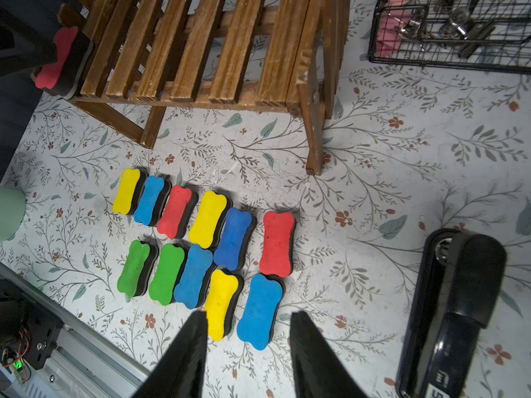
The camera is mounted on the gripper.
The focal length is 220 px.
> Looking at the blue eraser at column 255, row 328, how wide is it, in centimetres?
I'd estimate 3.6 cm.
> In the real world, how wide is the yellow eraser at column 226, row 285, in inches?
Roughly 1.4 in.
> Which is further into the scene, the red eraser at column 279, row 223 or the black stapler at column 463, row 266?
The red eraser is deeper.
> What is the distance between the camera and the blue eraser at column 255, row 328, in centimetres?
Maybe 25.5 cm.
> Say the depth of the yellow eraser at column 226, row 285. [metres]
Around 0.275 m.
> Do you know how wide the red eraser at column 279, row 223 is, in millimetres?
34 mm, roughly.
